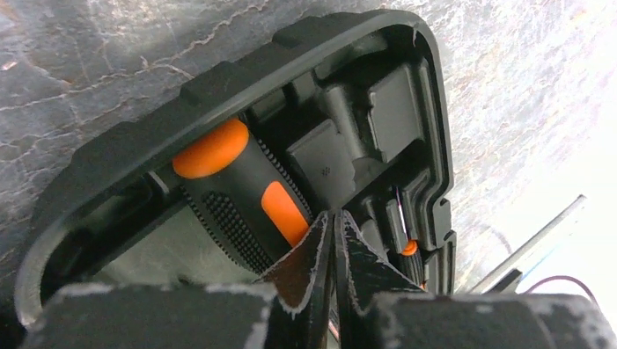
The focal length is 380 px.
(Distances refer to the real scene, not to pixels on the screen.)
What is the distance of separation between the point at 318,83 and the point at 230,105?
51 millimetres

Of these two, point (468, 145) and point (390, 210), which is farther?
point (468, 145)

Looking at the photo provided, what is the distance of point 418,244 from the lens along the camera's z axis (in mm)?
214

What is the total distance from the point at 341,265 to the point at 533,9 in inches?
8.73

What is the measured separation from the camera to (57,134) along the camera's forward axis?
10.6 cm

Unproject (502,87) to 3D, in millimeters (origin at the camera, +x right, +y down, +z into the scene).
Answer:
(128, -57, 241)

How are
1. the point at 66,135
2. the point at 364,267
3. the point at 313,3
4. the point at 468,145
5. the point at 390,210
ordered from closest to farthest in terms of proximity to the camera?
1. the point at 364,267
2. the point at 66,135
3. the point at 313,3
4. the point at 390,210
5. the point at 468,145

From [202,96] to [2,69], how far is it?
0.147 ft

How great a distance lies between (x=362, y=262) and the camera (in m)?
0.090

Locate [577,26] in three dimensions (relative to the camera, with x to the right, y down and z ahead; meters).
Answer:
(0.202, -0.111, 0.268)

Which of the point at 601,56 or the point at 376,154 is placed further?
the point at 601,56

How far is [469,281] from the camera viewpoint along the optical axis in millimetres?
387

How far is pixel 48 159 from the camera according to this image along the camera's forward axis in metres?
0.108

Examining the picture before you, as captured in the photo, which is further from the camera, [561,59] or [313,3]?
[561,59]

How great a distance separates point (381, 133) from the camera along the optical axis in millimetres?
148

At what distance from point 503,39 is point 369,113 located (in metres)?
0.131

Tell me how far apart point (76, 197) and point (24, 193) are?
0.116 feet

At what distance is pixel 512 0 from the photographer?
0.666ft

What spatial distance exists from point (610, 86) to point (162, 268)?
0.467 metres

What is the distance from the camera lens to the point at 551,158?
0.370m

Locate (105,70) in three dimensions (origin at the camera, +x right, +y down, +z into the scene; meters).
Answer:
(-0.054, -0.028, 0.106)

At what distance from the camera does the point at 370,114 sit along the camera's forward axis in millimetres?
140

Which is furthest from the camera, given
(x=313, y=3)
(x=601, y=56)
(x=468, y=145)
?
(x=601, y=56)
